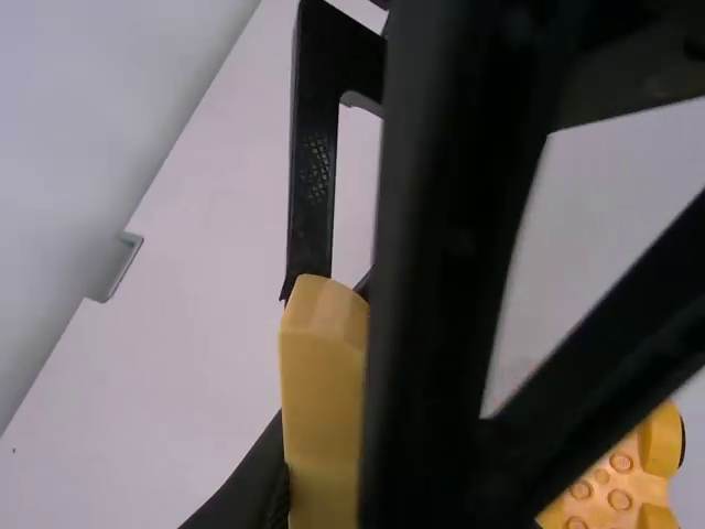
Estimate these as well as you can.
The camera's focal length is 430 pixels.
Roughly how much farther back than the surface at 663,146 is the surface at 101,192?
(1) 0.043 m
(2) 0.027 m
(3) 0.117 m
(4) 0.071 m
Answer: (3)
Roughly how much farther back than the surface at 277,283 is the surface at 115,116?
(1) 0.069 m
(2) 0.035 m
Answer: (1)
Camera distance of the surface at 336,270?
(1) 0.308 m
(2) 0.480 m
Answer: (1)
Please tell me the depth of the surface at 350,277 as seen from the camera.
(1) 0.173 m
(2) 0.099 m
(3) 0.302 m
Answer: (3)
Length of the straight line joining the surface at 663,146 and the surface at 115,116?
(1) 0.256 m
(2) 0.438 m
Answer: (2)
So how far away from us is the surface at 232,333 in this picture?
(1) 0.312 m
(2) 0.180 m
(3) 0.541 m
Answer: (1)
